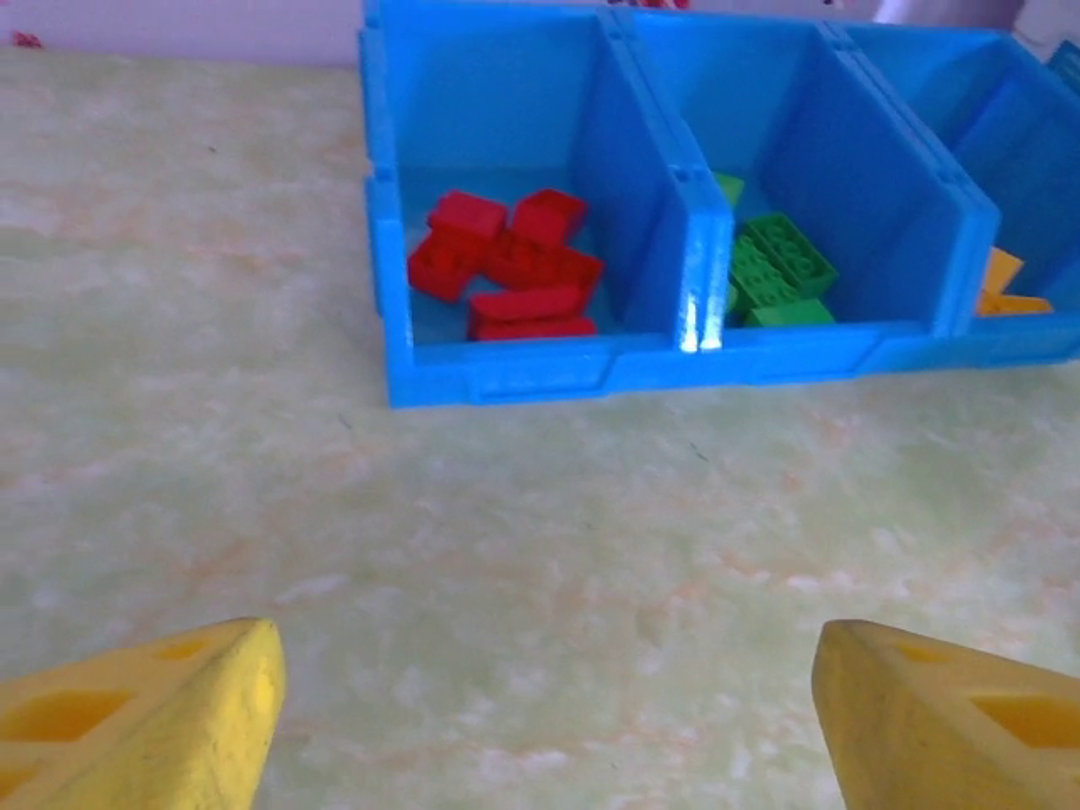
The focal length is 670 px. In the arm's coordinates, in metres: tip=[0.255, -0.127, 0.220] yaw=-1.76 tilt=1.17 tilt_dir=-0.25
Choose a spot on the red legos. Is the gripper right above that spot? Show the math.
Red legos: at (508, 269)
Spot straight below the gripper: (468, 798)
Offset right in the image ≈ -0.002 m
Offset up in the image ≈ 0.270 m
Image right, in the arm's axes = (cos(yaw), sin(yaw)) = (cos(-1.76), sin(-1.76)) = (-0.188, -0.982)
Image up, in the arm's axes = (-sin(yaw), cos(yaw)) = (0.982, -0.188)
Move = offset right × image right + offset up × image up = -0.002 × (-0.188, -0.982) + 0.270 × (0.982, -0.188) = (0.266, -0.049) m
Goal = tip + move = (0.255, -0.127) + (0.266, -0.049) = (0.521, -0.176) m
Length of the move = √(0.266² + (-0.049)²) = 0.270 m
Lined up (within 0.02 m)? 0.270 ≥ 0.02, so no
